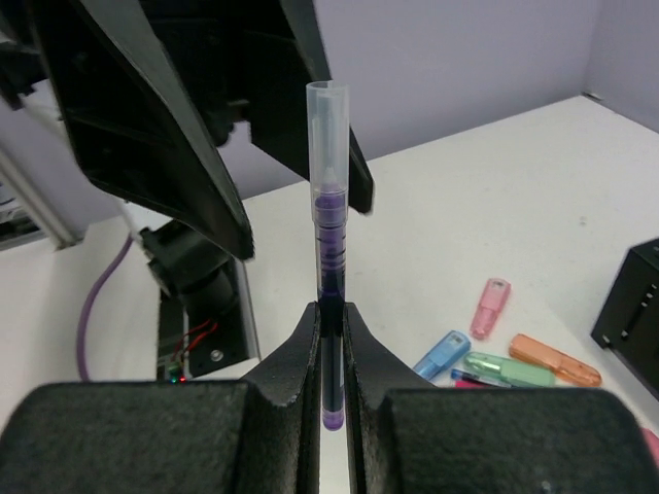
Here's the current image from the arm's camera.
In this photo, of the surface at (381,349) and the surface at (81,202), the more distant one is the surface at (81,202).
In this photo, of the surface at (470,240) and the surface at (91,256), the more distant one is the surface at (91,256).
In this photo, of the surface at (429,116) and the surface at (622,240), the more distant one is the surface at (429,116).
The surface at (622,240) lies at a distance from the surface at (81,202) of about 83.0 cm.
